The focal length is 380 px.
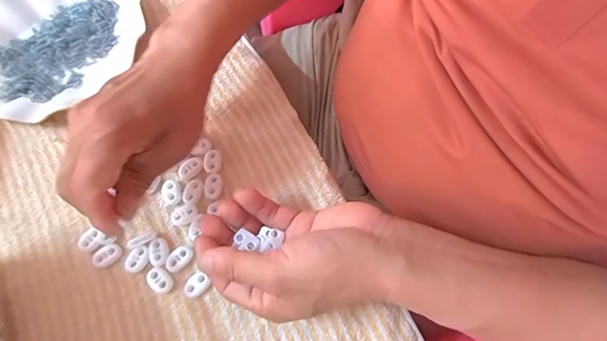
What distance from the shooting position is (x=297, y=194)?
1.070 feet

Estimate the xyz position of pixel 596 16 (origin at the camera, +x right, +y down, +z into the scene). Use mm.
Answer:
(146, -77, 179)

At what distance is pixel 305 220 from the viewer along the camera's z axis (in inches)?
11.55

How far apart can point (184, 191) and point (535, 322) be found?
0.277 meters

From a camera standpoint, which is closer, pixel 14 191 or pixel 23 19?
pixel 14 191

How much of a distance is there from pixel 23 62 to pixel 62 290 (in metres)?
0.234

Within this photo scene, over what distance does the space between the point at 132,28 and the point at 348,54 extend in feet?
0.749

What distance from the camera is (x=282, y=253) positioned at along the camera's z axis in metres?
0.236

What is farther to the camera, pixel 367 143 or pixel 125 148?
pixel 367 143

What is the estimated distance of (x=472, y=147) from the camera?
0.824 feet

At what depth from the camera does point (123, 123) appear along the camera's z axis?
23.0cm

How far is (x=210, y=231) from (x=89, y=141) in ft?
0.326

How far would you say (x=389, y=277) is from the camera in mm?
227

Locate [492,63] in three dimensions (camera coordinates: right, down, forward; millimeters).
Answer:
(117, -66, 228)

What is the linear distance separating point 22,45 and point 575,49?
48.3 centimetres

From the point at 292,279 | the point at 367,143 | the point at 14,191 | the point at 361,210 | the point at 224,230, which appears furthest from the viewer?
the point at 14,191

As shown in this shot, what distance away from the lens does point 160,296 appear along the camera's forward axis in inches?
12.19

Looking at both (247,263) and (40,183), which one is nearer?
(247,263)

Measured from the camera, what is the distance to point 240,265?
24.4cm

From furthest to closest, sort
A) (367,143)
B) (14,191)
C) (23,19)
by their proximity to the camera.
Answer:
(23,19) > (14,191) > (367,143)

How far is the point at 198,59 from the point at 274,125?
0.096 meters

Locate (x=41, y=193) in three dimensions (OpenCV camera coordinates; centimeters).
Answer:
(-23.0, 2.0, 35.0)

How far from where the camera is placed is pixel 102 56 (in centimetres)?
39.8
